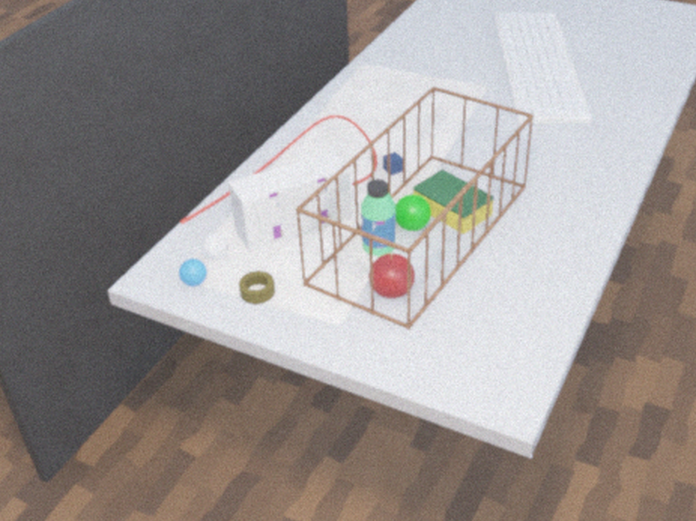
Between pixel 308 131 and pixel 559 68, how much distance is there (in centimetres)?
51.0

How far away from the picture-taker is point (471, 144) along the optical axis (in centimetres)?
152.9

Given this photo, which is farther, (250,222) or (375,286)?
(250,222)

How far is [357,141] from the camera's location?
1548 millimetres

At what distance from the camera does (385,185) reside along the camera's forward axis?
125.5 cm

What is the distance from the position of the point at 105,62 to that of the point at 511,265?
81.9cm

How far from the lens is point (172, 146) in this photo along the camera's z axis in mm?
1841

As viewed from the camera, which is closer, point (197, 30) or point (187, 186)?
point (197, 30)

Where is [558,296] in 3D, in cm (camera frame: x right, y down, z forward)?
(29.2, 5.0, 123.0)

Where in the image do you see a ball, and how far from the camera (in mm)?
(193, 272), 1248 mm

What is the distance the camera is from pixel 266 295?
1236 millimetres

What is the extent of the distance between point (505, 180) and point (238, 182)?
1.429 feet

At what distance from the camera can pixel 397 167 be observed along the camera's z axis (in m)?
1.46

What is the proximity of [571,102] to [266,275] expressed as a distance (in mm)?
693

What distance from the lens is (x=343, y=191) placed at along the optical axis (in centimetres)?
133.9

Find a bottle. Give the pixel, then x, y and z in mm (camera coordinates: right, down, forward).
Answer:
(378, 216), at (43, -62, 1262)

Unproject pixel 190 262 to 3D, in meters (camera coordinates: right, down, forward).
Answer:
(-0.221, 0.002, 1.254)

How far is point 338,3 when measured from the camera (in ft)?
7.61

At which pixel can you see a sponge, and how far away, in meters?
[444,192], 1.361 meters
